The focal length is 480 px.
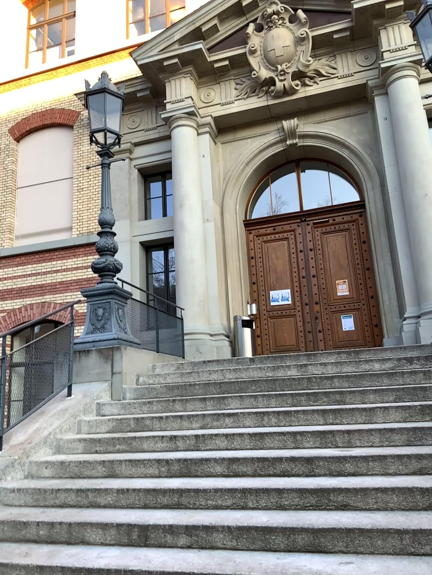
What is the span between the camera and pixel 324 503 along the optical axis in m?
2.84

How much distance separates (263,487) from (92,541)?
1.08 m

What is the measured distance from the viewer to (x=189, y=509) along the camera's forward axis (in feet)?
9.66

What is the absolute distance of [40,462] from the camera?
12.6 feet

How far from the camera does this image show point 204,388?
4.89 meters

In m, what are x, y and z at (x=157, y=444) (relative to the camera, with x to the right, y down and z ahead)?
(-0.46, 1.32, 3.86)

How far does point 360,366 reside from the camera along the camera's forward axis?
4.70 metres

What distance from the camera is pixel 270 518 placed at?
267 centimetres

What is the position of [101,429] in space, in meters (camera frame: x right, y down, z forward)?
(-1.02, 1.33, 4.30)

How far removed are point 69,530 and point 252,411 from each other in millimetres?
1812

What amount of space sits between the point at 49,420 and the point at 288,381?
2253 mm

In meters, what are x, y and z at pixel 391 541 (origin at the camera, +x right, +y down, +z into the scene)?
(0.90, 1.33, 2.44)

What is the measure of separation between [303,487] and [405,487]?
1.95ft

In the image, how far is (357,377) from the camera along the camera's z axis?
14.7 feet

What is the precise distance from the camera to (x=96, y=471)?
3.60 meters

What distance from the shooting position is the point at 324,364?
4938mm
